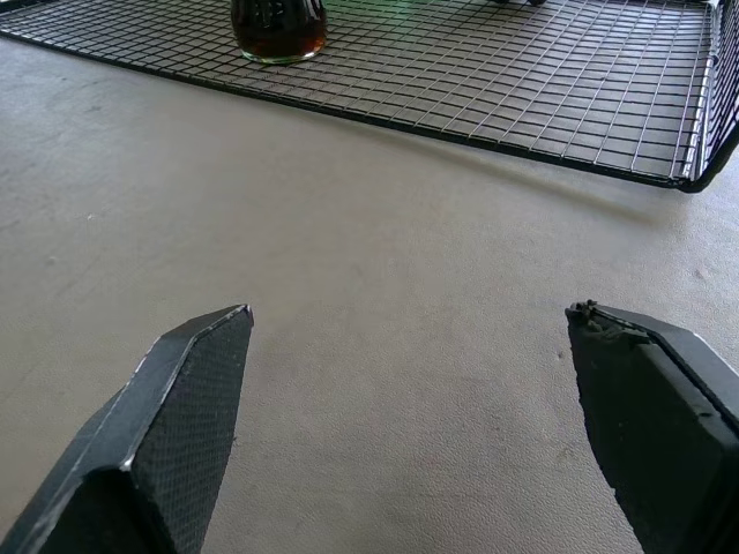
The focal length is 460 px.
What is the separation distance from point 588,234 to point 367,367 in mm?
95

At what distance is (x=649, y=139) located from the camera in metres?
0.205

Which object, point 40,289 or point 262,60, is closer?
point 40,289

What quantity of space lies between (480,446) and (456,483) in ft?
0.037

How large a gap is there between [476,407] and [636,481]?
4.6 centimetres

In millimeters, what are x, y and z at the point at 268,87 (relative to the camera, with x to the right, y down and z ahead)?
(-52, -107, 257)

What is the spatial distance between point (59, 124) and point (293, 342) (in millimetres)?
203

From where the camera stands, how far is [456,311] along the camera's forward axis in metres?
0.140

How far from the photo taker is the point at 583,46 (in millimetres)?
282

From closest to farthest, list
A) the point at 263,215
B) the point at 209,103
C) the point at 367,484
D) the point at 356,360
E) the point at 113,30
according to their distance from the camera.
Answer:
the point at 367,484
the point at 356,360
the point at 263,215
the point at 209,103
the point at 113,30

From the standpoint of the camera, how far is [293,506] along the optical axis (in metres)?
0.101

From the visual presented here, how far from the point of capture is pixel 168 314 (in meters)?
0.143

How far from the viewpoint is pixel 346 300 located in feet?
0.475

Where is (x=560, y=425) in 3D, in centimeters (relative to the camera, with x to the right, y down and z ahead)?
(5.0, 3.7, 11.3)

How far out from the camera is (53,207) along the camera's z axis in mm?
189

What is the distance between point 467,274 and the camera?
5.94 inches

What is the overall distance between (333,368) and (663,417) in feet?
0.262

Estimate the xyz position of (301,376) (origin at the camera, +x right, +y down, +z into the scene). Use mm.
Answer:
(-16, 28, 125)

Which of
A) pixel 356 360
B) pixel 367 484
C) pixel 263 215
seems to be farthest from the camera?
pixel 263 215

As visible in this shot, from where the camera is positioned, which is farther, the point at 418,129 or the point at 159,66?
the point at 159,66

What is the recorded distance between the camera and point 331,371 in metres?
0.126

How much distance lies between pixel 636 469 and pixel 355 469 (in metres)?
0.059

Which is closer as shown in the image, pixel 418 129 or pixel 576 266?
pixel 576 266
